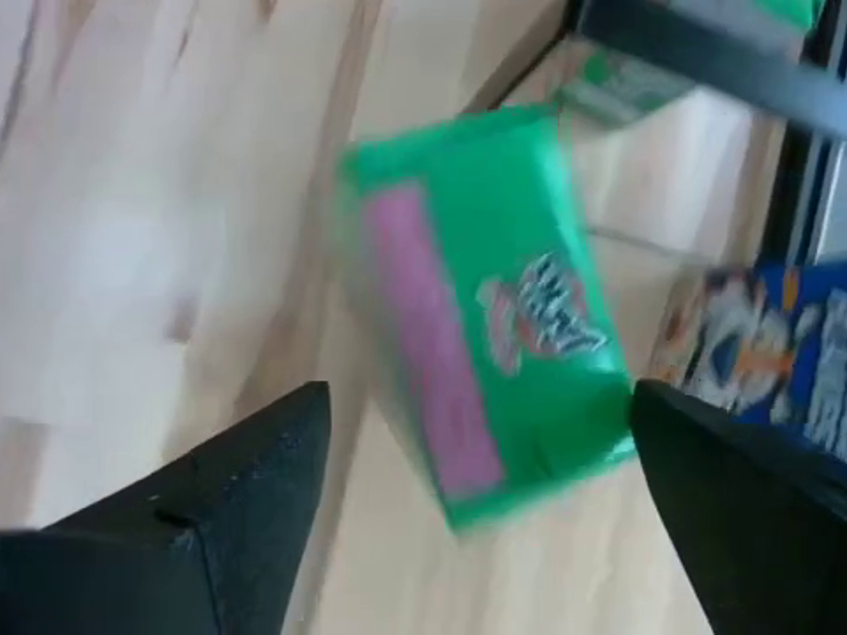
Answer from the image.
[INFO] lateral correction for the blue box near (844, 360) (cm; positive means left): -10.5
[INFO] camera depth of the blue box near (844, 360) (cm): 16.3
